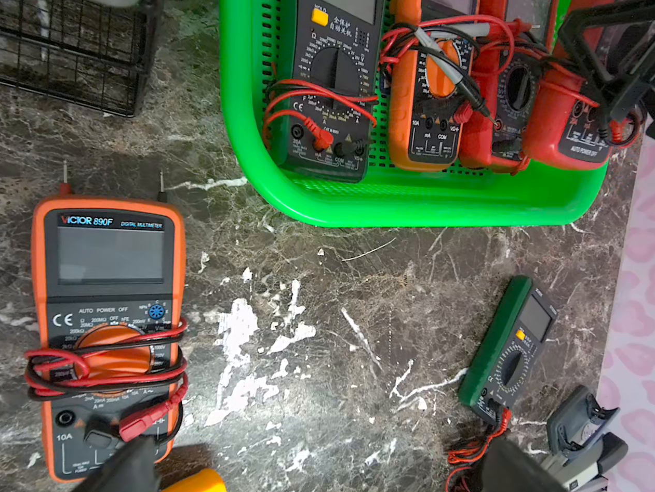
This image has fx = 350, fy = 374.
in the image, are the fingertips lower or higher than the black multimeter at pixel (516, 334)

In the image, the fingertips appear lower than the black multimeter at pixel (516, 334).

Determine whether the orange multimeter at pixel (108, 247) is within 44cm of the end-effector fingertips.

Yes.

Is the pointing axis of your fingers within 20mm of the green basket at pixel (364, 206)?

No.

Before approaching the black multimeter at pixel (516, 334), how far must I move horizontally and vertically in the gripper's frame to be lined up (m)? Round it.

It's 0.24m right and 0.18m down in the gripper's frame.

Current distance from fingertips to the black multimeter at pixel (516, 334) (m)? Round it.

About 0.41m from the black multimeter at pixel (516, 334).

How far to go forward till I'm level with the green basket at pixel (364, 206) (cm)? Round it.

It's 15cm.

